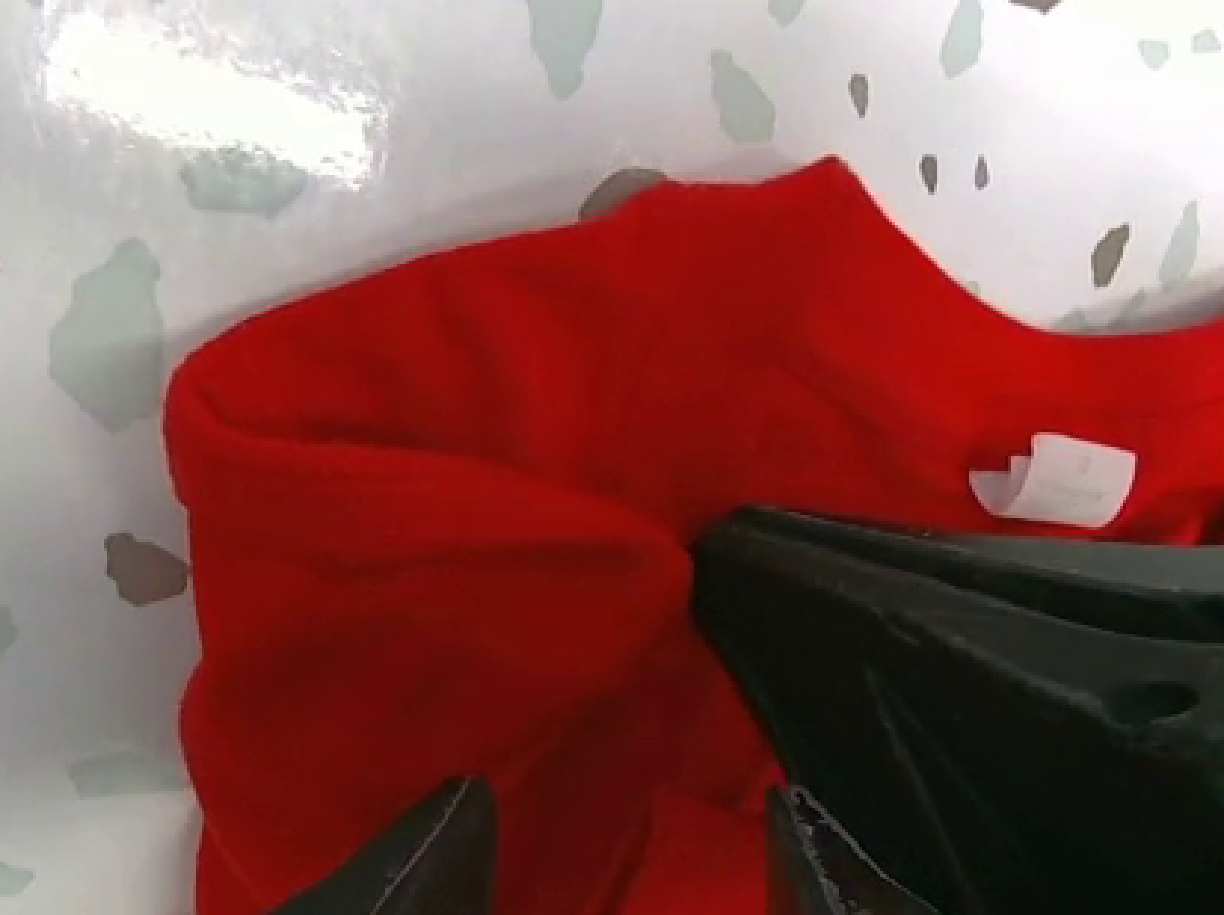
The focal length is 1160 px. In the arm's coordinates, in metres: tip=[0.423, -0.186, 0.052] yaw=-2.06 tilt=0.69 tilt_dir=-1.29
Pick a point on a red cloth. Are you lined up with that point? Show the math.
Red cloth: pixel (448, 466)
Where the gripper would land, going straight down: (552, 732)
Offset right in the image ≈ -0.013 m
Offset up in the image ≈ 0.042 m
Image right, in the arm's axes = (cos(yaw), sin(yaw)) = (cos(-2.06), sin(-2.06)) = (-0.470, -0.883)
Image up, in the arm's axes = (-sin(yaw), cos(yaw)) = (0.883, -0.470)
Move = offset right × image right + offset up × image up = -0.013 × (-0.470, -0.883) + 0.042 × (0.883, -0.470) = (0.043, -0.008) m
Goal = tip + move = (0.423, -0.186) + (0.043, -0.008) = (0.466, -0.194) m
Length of the move = √(0.043² + (-0.008)²) = 0.044 m
Lined up (within 0.02 m)? 0.044 ≥ 0.02, so no
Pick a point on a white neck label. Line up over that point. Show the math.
White neck label: pixel (1074, 484)
Where the gripper would land, going straight down: (552, 732)
Offset right in the image ≈ 0.105 m
Offset up in the image ≈ 0.023 m
Image right, in the arm's axes = (cos(yaw), sin(yaw)) = (cos(-2.06), sin(-2.06)) = (-0.470, -0.883)
Image up, in the arm's axes = (-sin(yaw), cos(yaw)) = (0.883, -0.470)
Move = offset right × image right + offset up × image up = 0.105 × (-0.470, -0.883) + 0.023 × (0.883, -0.470) = (-0.029, -0.104) m
Goal = tip + move = (0.423, -0.186) + (-0.029, -0.104) = (0.394, -0.290) m
Length of the move = √((-0.029)² + (-0.104)²) = 0.108 m
Lined up to begin with (within 0.02 m)? 0.108 ≥ 0.02, so no
